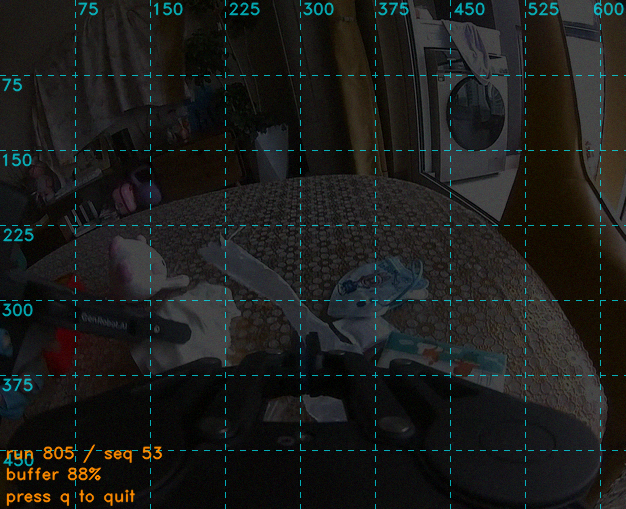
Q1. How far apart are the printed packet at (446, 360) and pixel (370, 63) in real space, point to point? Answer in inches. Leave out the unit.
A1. 61

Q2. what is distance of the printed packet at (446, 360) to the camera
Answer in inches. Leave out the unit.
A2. 9

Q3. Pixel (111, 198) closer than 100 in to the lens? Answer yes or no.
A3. yes

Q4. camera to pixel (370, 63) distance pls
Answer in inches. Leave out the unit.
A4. 52

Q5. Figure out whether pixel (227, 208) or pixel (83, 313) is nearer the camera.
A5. pixel (83, 313)

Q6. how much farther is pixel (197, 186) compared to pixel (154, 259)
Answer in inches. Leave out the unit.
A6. 52

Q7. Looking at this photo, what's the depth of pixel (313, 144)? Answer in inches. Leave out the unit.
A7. 68

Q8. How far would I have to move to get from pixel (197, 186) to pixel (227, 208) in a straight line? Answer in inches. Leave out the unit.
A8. 49

